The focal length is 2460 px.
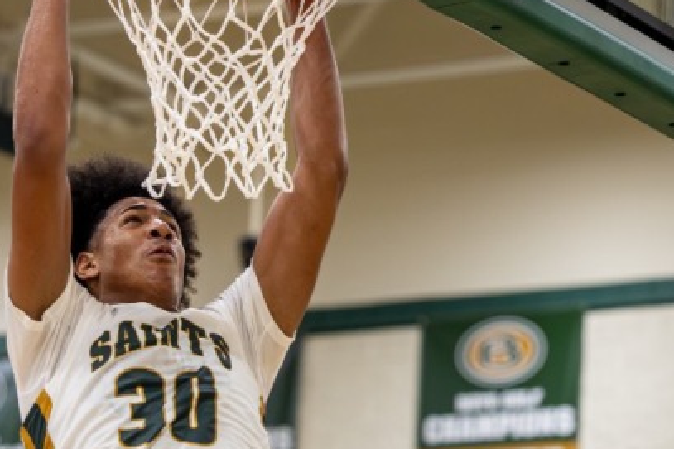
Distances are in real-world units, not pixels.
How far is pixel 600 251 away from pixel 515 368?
3.39 feet

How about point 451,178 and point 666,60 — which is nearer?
point 666,60

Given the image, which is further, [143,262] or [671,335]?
[671,335]

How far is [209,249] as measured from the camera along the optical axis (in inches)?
747

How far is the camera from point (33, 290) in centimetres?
540

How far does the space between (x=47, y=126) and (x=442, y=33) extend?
13.6 meters

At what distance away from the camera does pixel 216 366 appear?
544 cm

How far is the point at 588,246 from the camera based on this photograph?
1773 centimetres

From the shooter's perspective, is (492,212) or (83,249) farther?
(492,212)

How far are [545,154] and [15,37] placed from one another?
4319 millimetres

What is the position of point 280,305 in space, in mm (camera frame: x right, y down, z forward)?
(-131, 189, 5728)

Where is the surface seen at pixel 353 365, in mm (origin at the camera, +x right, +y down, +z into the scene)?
(123, 1040, 18199)

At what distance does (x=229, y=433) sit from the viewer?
209 inches

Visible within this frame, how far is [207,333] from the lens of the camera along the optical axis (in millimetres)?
5523

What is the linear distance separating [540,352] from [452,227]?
1271 mm

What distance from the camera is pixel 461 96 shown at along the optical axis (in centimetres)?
1859

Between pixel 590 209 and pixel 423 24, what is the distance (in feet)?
6.84

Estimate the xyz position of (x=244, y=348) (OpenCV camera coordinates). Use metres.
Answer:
(-0.21, 0.28, 5.62)

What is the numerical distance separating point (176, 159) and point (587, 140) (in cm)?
1182

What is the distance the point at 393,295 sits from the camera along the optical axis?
18.2 m

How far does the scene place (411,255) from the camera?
18.3 metres
